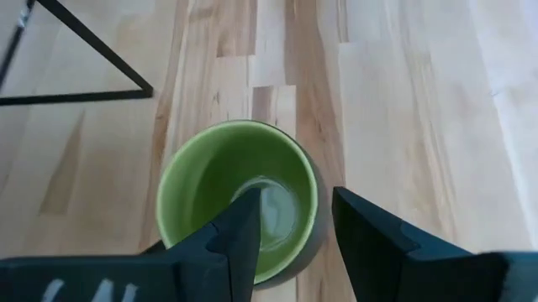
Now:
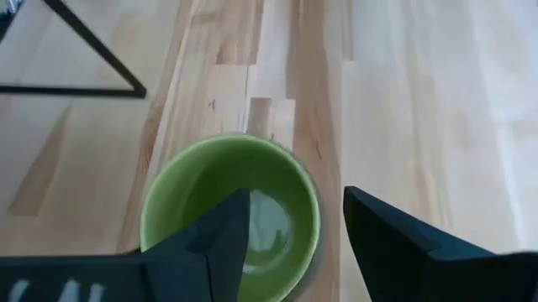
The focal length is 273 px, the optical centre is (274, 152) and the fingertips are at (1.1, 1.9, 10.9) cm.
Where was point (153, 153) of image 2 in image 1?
[165, 149]
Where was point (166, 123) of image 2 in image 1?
[174, 119]
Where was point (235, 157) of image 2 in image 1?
[239, 144]
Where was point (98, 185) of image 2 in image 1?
[117, 184]
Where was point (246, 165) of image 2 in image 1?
[252, 150]
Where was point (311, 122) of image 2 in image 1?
[312, 104]
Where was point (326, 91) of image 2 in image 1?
[324, 74]
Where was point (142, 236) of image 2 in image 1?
[162, 231]
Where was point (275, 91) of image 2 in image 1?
[275, 78]
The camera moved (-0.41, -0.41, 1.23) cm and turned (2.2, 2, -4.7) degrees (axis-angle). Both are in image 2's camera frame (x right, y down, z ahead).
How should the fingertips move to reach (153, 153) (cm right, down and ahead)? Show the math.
Same point in image 1: (165, 149)
Lens distortion: small
Without the rotation = (165, 149) rotated by (-2.2, -2, 4.7) degrees = (154, 150)
Shift in y = 150 - 153 = -3 px, too small to triangulate
Depth ~ 26.3 cm
Right of the camera = (x - centre x) * depth / focal length = (153 - 274) * 26.3 / 273 = -11.7 cm
Down from the camera = (y - centre y) * depth / focal length = (153 - 152) * 26.3 / 273 = 0.1 cm
From the fingertips = (right, down, depth) - fingertips = (-11.7, 0.1, 26.3) - (1.1, 1.9, 10.9) = (-12.8, -1.8, 15.4) cm
Between the fingers? no
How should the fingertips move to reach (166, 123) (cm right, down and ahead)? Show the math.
Same point in image 1: (174, 119)
Lens distortion: small
Without the rotation = (174, 119) rotated by (-2.2, -2, 4.7) degrees = (166, 121)
Shift in y = 121 - 123 = -2 px, too small to triangulate
Depth ~ 27.3 cm
Right of the camera = (x - centre x) * depth / focal length = (166 - 274) * 27.3 / 273 = -10.8 cm
Down from the camera = (y - centre y) * depth / focal length = (123 - 152) * 27.3 / 273 = -2.9 cm
From the fingertips = (right, down, depth) - fingertips = (-10.8, -2.9, 27.3) - (1.1, 1.9, 10.9) = (-11.9, -4.8, 16.4) cm
Between the fingers? no
